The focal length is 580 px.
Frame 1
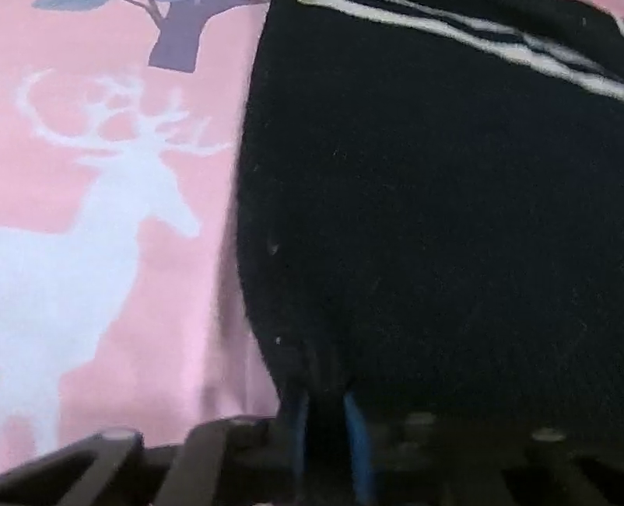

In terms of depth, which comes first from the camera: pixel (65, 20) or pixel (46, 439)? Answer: pixel (46, 439)
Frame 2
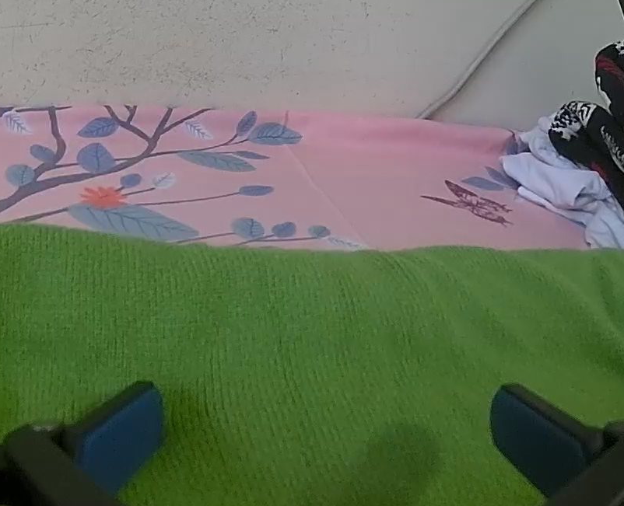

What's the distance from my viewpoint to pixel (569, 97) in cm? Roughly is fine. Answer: 58 cm
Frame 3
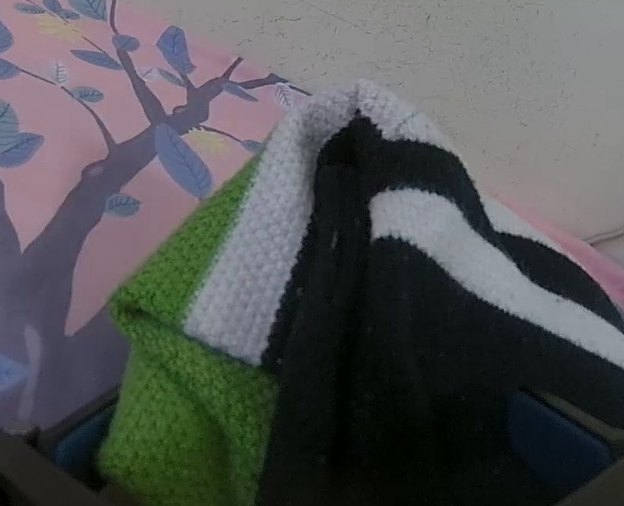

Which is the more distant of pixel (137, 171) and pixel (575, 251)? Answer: pixel (575, 251)
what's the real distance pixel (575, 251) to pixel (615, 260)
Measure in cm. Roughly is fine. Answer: 9 cm
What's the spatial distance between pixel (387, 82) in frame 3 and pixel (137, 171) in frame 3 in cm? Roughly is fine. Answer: 25 cm
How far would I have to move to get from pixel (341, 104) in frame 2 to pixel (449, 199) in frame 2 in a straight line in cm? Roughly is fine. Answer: 13 cm
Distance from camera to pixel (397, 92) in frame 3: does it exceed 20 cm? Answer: yes
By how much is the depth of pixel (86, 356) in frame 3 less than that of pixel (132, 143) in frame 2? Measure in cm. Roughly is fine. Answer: 23 cm
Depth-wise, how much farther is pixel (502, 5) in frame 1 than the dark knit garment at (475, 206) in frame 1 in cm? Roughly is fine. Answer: 17 cm
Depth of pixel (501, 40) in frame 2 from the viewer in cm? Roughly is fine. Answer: 51 cm
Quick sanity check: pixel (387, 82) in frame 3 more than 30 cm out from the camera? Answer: yes
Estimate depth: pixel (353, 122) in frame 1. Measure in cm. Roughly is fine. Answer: 27 cm
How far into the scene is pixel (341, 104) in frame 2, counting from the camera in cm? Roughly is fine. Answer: 48 cm
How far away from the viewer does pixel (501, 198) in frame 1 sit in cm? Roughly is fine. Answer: 25 cm
